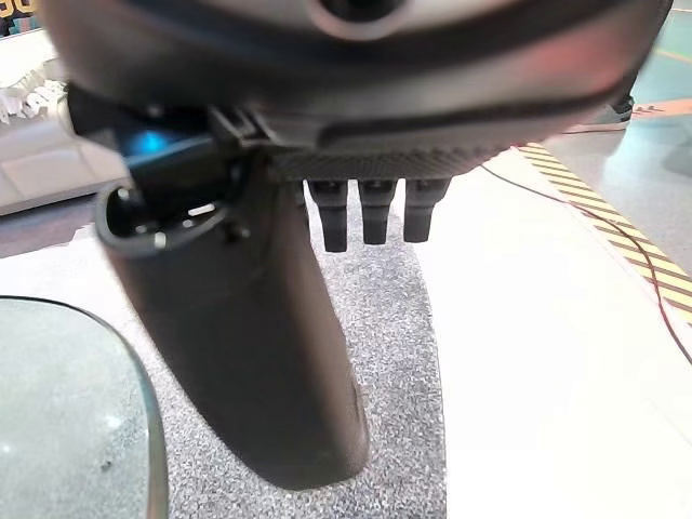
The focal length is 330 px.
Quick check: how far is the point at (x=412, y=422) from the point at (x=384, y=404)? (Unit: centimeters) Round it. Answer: 4 centimeters
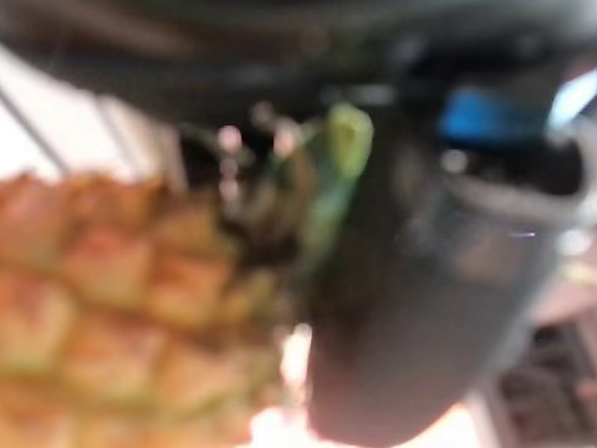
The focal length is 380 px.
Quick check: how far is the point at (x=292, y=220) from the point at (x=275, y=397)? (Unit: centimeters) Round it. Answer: 4 centimeters
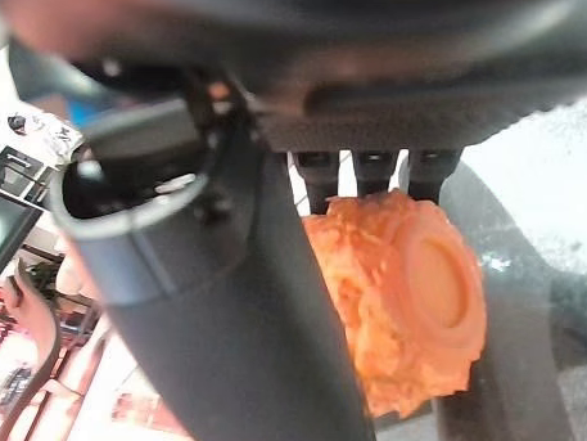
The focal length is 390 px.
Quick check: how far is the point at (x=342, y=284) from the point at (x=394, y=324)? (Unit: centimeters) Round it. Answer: 2 centimeters
